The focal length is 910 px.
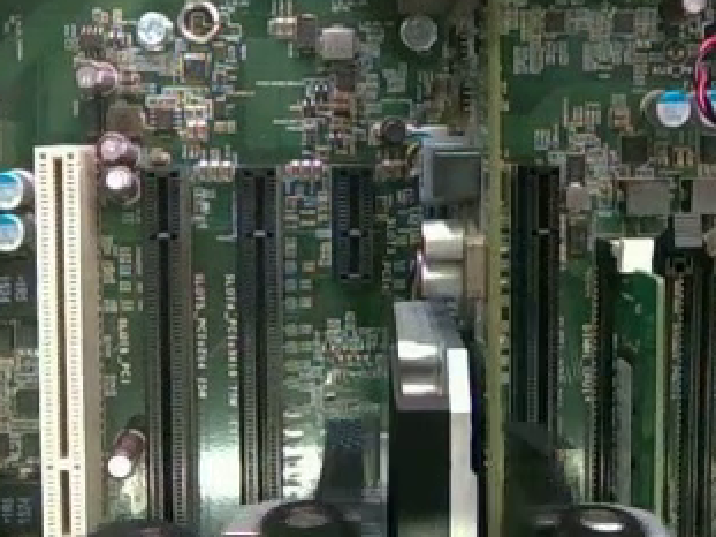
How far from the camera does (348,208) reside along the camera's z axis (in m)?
0.202

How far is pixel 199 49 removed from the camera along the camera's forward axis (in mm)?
198

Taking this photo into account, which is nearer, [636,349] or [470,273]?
[470,273]

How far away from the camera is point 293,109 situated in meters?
0.201

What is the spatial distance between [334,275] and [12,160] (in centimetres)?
7.5

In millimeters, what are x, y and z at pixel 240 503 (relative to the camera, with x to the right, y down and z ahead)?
(-26, 52, 213)

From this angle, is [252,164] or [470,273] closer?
[470,273]

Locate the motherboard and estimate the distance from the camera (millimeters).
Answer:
(238,97), 200 millimeters

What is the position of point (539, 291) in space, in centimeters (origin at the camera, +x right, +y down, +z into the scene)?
(4.1, 0.5, 20.5)

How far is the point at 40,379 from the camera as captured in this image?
208mm

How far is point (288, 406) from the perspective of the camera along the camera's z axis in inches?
8.27

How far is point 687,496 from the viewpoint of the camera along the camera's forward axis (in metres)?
0.213

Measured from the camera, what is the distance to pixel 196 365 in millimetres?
208

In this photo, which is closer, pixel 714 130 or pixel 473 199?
pixel 473 199

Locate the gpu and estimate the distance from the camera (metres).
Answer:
(440, 365), 0.141 metres

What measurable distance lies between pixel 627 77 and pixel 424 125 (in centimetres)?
4.8

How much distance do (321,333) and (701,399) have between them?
89mm

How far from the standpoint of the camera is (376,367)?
21.0 cm

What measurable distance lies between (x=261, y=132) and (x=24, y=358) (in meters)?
0.072
